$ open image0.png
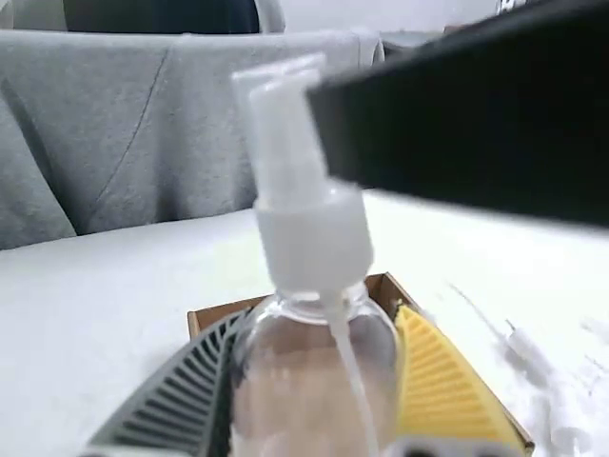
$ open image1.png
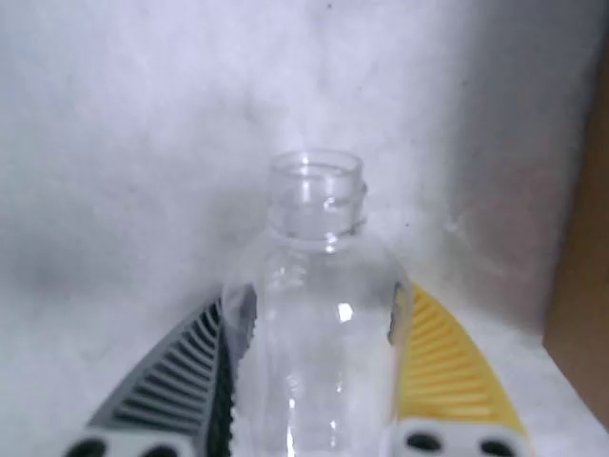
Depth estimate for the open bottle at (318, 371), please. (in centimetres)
Maybe 12 cm.
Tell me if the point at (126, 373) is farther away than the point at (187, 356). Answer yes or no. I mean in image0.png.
Yes
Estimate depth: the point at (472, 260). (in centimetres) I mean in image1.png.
Roughly 12 cm.
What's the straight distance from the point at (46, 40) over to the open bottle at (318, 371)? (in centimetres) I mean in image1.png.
I'd say 11 cm.
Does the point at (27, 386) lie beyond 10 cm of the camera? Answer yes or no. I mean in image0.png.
Yes
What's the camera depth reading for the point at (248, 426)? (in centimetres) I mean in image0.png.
10 cm.
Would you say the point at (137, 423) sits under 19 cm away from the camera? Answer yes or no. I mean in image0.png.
Yes
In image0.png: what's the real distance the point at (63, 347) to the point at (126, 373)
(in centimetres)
Best guess: 6 cm.
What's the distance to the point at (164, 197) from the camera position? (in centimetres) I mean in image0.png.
Maybe 49 cm.
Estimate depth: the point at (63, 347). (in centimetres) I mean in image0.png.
About 34 cm from the camera.
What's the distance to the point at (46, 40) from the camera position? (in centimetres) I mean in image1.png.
11 cm.
